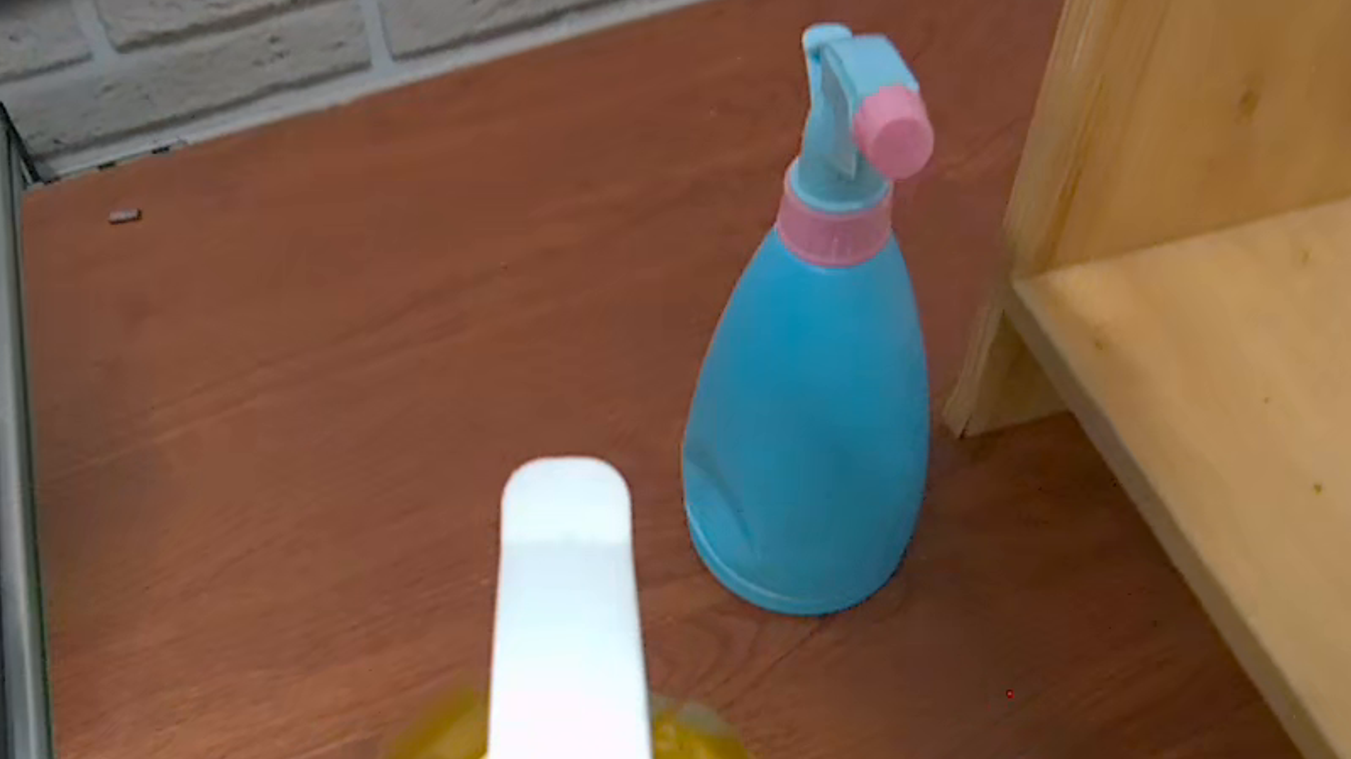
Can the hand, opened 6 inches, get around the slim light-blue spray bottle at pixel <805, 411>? yes
